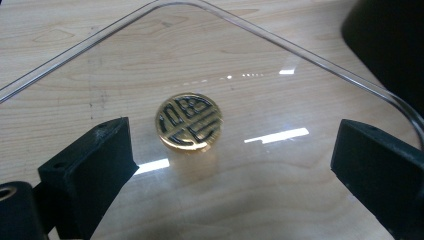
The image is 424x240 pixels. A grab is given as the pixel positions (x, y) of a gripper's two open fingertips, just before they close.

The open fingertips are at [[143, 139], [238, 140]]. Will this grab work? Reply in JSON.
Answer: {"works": true}

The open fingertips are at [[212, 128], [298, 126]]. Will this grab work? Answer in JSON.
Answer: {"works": false, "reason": "finger_hits_object"}

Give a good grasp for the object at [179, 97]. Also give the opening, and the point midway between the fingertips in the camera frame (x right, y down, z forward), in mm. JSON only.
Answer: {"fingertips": [[143, 146], [236, 137]], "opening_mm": 55, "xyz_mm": [-12, 13, 128]}

